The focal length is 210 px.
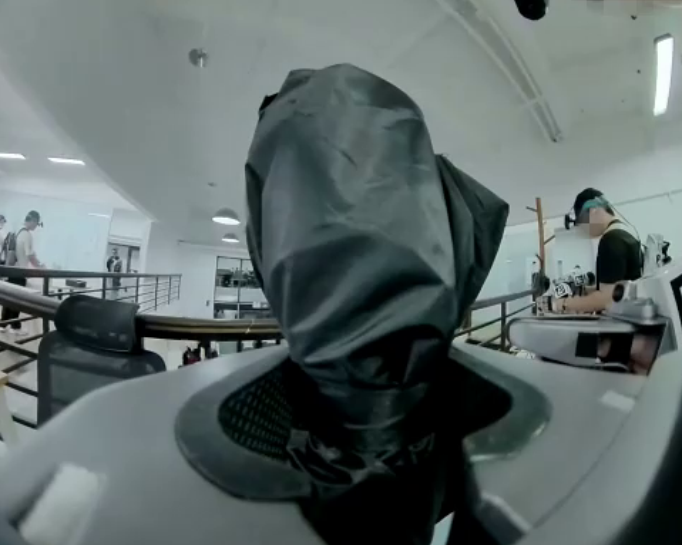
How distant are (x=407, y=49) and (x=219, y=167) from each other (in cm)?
419.9

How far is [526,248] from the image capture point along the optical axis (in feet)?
14.453

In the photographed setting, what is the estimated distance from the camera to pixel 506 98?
1827 millimetres

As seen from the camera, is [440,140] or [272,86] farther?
[440,140]

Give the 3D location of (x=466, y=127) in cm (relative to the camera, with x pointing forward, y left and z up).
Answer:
(263.0, -201.5, 234.5)

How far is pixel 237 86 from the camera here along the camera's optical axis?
2148 millimetres

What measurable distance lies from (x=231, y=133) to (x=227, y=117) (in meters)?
0.382

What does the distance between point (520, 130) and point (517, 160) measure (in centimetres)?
70.1

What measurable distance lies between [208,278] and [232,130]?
525.0cm

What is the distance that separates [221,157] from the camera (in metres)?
3.714

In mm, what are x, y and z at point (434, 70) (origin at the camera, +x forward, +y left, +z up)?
(1741, -1081, 2430)

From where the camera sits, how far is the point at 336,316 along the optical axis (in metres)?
0.081

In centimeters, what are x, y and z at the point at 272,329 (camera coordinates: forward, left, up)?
(88.6, 28.3, -23.8)

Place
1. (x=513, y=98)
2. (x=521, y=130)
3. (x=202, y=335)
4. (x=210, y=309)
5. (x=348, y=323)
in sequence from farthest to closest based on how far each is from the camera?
(x=210, y=309) > (x=521, y=130) > (x=513, y=98) > (x=202, y=335) > (x=348, y=323)

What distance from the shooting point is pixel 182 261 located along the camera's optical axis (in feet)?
20.401

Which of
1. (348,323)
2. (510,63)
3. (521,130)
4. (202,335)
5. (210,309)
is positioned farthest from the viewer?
(210,309)

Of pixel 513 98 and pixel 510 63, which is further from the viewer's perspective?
pixel 513 98

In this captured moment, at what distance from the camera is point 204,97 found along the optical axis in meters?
2.249

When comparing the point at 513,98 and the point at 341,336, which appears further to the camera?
the point at 513,98

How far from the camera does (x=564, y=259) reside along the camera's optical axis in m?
3.695

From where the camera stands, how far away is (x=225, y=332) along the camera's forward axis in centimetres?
80.2

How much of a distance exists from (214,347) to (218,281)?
2.818 metres

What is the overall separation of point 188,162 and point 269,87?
2700 millimetres
